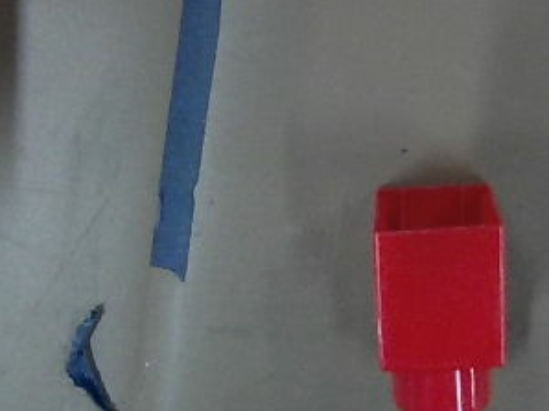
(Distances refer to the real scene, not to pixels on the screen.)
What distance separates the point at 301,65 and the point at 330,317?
0.07 m

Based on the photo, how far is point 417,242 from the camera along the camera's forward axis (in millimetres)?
198

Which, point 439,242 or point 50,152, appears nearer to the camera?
point 439,242

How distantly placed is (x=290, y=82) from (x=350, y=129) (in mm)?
20

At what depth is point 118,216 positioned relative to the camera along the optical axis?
0.24m

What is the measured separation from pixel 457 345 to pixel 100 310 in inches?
4.00

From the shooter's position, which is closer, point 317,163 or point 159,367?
point 317,163

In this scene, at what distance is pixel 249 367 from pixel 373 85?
0.289 feet

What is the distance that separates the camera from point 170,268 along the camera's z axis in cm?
24.2

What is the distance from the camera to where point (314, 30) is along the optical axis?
0.22m

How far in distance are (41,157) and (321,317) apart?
0.09m

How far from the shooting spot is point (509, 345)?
9.31 inches

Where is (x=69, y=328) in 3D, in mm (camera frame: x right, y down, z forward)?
(-57, 34, 252)

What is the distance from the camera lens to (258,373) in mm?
249

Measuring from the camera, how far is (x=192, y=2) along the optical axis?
0.22 m

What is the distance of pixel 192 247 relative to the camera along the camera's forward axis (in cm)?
23.9

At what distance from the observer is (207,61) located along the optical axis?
0.728 ft

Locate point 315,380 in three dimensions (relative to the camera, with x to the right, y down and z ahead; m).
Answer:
(0.012, 0.049, 0.247)

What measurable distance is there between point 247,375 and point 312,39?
0.319 feet

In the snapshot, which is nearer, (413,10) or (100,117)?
(413,10)

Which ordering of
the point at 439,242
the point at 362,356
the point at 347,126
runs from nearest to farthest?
the point at 439,242, the point at 347,126, the point at 362,356

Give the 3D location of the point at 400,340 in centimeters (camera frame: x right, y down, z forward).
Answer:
(3.0, 3.2, 20.6)

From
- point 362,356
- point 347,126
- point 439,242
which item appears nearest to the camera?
point 439,242
